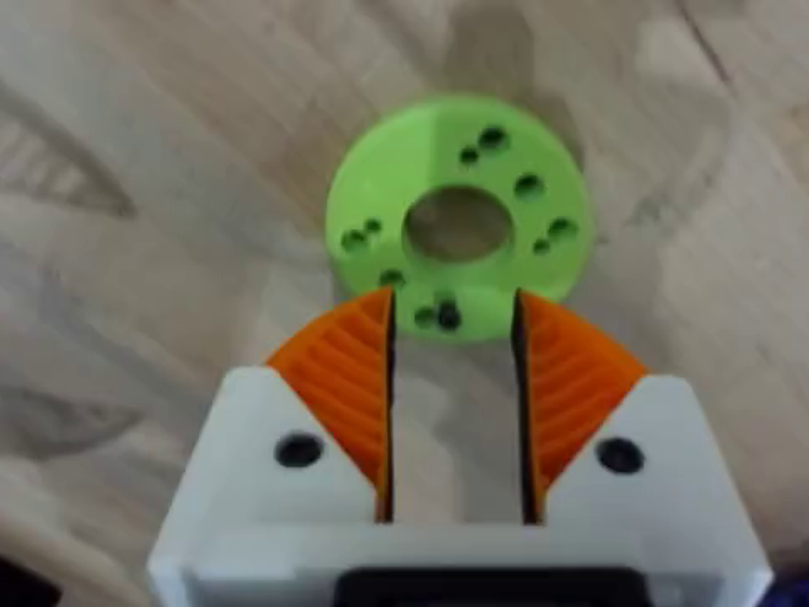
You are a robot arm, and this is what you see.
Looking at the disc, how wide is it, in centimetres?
~8.9 centimeters.
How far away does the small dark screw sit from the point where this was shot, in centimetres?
~22.1 centimeters.
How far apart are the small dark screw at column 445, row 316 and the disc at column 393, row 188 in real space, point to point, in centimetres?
~5.0 centimeters.
